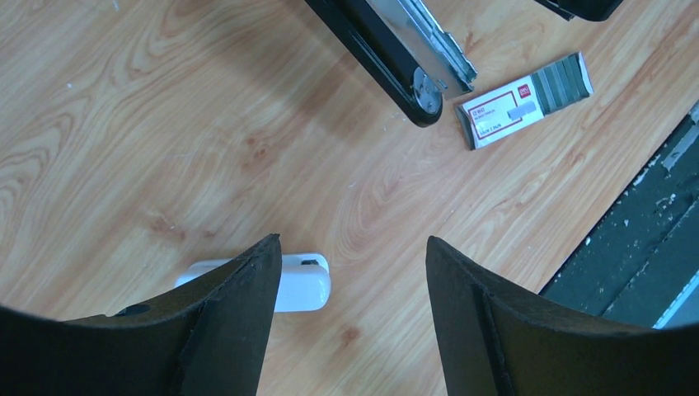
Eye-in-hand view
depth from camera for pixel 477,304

9 cm

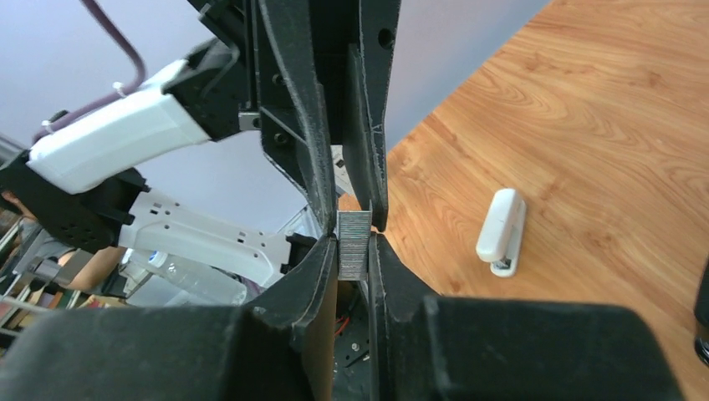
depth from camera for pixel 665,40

45 cm

